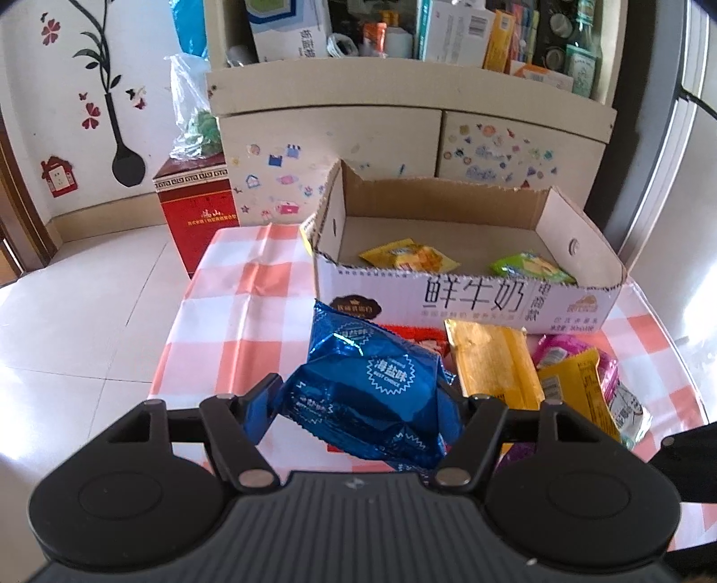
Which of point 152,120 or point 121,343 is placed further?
point 152,120

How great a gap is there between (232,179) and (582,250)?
16.79 inches

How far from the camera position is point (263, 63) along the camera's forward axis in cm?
28.7

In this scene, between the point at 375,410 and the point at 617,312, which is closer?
the point at 375,410

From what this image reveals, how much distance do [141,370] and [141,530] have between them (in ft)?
2.212

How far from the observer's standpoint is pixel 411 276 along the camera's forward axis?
24.5 cm

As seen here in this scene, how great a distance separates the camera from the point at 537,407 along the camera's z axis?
18.9 centimetres

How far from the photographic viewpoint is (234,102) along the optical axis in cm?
31.4

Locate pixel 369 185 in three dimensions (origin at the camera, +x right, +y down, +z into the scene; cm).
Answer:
(1.8, -14.1, 39.6)

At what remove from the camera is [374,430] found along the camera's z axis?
0.388 ft

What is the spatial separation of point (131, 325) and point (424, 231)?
674 millimetres

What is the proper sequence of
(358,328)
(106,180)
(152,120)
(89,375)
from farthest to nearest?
(106,180)
(152,120)
(89,375)
(358,328)

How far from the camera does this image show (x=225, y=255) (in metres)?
0.378

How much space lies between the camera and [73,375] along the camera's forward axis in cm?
54.8

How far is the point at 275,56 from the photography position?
0.300 m

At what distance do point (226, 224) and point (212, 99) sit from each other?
1.139 ft

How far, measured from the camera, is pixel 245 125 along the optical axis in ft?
1.109

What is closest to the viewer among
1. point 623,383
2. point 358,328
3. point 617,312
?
point 358,328

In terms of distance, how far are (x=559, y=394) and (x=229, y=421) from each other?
0.232 metres

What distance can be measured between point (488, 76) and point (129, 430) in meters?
0.431

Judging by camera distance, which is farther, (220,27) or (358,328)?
(220,27)

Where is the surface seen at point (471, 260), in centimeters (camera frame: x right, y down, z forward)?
(13.1, -4.5, 35.9)

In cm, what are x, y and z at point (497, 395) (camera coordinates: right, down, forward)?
(9.3, 6.2, 19.9)
